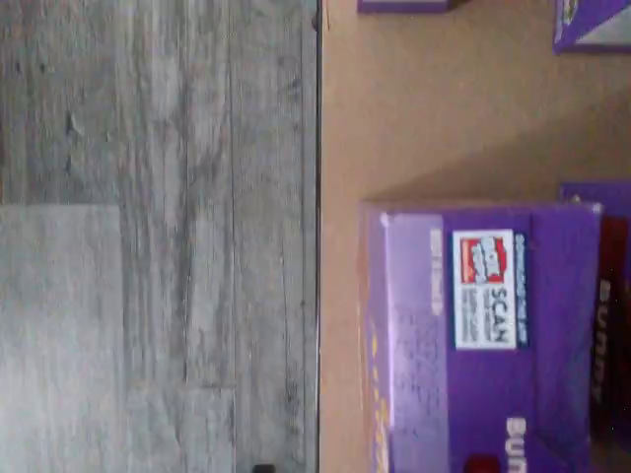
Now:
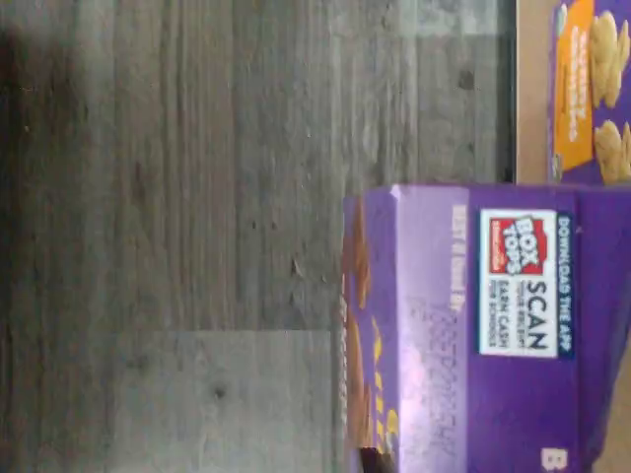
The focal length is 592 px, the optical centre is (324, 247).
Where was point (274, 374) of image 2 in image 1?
[51, 259]
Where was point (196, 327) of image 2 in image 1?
out of view
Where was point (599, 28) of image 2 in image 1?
out of view
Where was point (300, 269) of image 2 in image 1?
[78, 125]
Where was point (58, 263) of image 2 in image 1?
out of view
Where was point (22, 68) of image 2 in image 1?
out of view
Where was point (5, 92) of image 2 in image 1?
out of view
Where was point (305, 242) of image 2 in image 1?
[83, 90]
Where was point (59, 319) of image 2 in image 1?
out of view
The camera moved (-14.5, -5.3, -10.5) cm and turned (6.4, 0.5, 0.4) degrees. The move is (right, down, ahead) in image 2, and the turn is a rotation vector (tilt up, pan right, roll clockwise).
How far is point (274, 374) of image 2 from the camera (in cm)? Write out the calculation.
Match in image 1: (51, 259)
Lens distortion: small
Corrected for the turn = (51, 259) rotated by (-6.4, -0.5, -0.4) degrees = (43, 328)
Parallax in x = 43 − 274 = -231 px
Pixels from centre = 43 − 324 = -281 px
Depth = (focal length × move right − pixels from centre × move ahead) / parallax = (592 × (-14.5) − (-281) × (-10.5)) / (-231) = (-8584 − 2950.5) / (-231) = -11534.5 / (-231) = 49.9 cm
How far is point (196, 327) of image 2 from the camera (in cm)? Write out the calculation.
Match in image 1: out of view, so can't triangulate
Estimated depth ≈ 50.6 cm
